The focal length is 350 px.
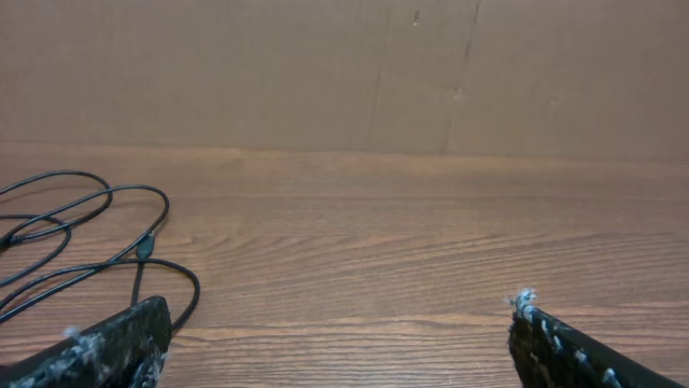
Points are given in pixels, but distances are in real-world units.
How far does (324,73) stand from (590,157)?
574 mm

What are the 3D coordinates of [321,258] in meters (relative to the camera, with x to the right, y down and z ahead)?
(-0.026, 0.067, 0.376)

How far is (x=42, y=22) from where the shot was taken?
1.558 ft

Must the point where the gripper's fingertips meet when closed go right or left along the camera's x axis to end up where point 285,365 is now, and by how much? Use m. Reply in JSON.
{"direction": "left", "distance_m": 0.044}

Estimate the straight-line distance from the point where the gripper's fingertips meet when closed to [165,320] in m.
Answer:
0.047

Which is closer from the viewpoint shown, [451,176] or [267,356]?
[267,356]

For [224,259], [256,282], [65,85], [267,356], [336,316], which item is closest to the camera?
[267,356]

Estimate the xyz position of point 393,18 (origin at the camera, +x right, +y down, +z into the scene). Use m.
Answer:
(0.074, -0.272, 0.536)

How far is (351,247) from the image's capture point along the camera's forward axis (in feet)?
1.296

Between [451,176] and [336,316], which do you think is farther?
[451,176]

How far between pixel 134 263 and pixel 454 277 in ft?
1.064

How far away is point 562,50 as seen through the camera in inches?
23.62

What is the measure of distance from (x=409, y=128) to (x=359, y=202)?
0.716 feet

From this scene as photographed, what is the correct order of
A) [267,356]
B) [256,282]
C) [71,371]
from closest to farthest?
[71,371], [267,356], [256,282]

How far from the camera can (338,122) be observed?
604 millimetres

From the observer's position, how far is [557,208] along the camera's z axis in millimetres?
516

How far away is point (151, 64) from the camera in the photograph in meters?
0.518

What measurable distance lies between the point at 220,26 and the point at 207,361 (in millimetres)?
452

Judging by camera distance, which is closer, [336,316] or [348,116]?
[336,316]

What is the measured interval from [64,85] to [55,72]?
1.9 cm

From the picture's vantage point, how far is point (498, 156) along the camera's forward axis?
0.678 metres

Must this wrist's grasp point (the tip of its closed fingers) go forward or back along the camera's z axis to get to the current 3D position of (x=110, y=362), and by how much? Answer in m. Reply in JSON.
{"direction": "back", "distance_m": 0.024}

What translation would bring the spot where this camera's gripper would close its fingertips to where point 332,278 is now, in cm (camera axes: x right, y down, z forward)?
(-1.2, 4.9, 25.4)

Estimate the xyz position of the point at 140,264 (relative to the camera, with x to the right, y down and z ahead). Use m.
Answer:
(-0.200, 0.067, 0.339)

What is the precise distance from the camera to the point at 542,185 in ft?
1.897

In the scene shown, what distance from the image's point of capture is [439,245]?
1.357 feet

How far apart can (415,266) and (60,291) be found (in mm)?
333
